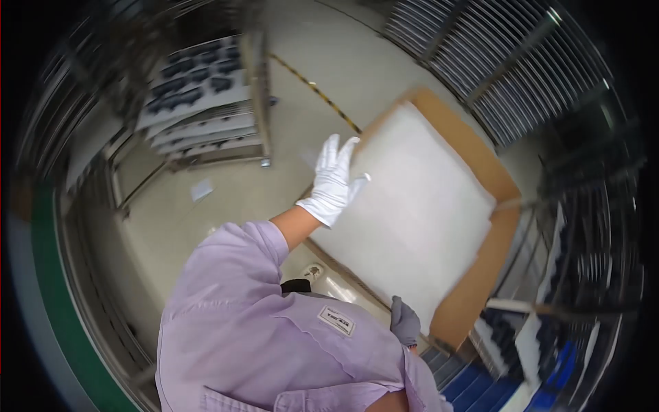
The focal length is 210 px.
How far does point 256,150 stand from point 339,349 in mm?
1186

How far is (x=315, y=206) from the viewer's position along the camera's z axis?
371mm

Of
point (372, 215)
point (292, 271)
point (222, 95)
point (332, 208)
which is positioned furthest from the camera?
point (292, 271)

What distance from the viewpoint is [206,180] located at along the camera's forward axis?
4.010 ft

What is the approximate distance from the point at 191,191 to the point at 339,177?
132.2cm

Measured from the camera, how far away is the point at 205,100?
2.205ft

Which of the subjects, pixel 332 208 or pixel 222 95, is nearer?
pixel 332 208

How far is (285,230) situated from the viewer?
1.220 ft

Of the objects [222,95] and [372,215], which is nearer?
[372,215]

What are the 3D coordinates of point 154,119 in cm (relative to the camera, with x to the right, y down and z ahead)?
(-78.9, -42.8, 61.5)

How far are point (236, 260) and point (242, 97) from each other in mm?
764

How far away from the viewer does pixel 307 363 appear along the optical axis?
15.6cm

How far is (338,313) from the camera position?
9.76 inches

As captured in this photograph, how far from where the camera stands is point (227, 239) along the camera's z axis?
285 millimetres

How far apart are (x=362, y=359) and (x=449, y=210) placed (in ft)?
1.997

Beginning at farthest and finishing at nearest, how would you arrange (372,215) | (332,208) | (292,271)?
(292,271) > (372,215) > (332,208)

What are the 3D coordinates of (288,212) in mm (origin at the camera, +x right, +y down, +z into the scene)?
(-76, -6, 378)

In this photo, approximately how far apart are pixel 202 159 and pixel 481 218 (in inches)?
59.52

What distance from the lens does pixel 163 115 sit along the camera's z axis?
2.020 feet

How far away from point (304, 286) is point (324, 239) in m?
0.565

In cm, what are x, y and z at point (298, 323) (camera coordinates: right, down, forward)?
(-3.2, 10.9, 19.2)

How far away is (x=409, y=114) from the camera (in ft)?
2.193
